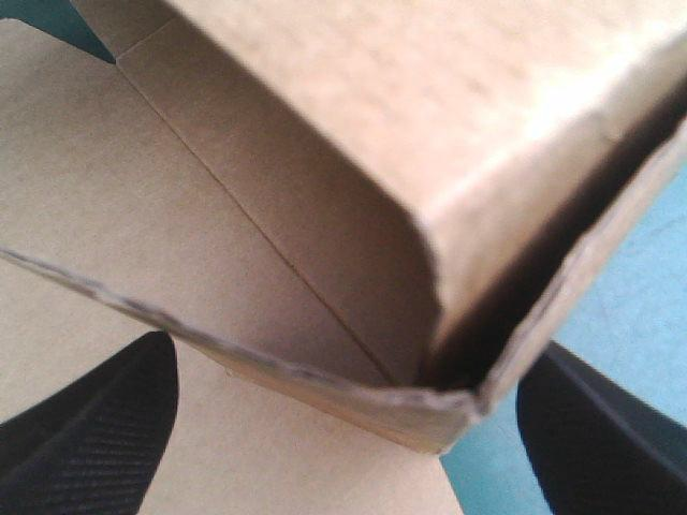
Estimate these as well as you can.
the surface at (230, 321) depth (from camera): 9.7 inches
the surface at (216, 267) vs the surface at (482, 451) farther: The surface at (216, 267)
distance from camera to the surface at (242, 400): 9.2 inches
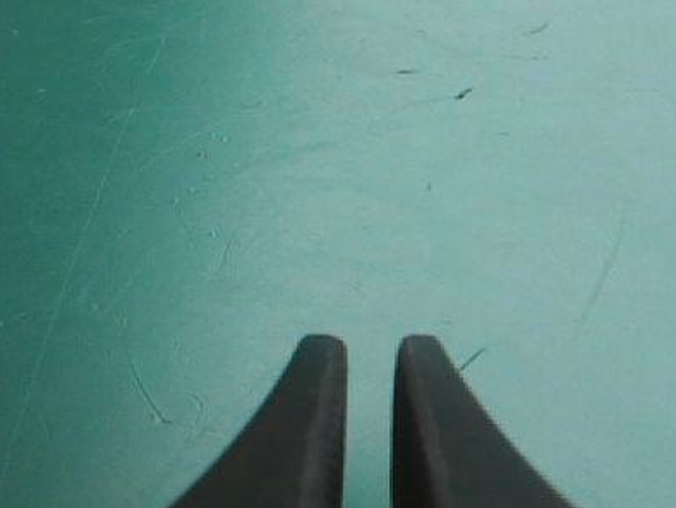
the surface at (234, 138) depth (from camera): 9.6 inches
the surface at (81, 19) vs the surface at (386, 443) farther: The surface at (81, 19)
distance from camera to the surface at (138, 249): 9.2 inches
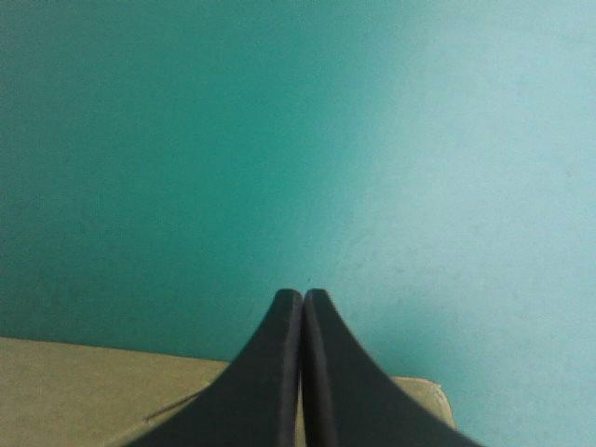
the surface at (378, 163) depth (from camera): 11.4 inches
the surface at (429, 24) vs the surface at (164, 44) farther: The surface at (164, 44)
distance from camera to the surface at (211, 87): 13.0 inches
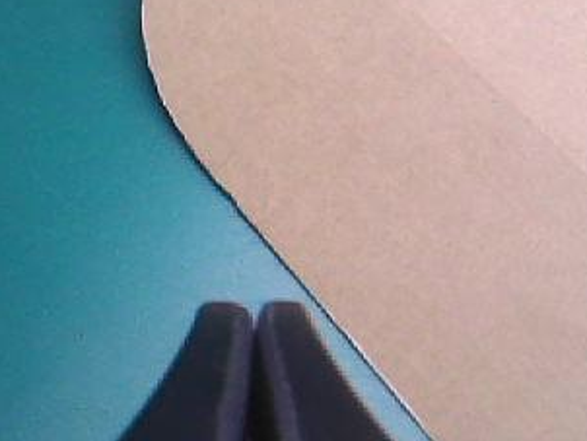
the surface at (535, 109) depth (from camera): 14.7 inches
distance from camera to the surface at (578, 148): 14.7 inches
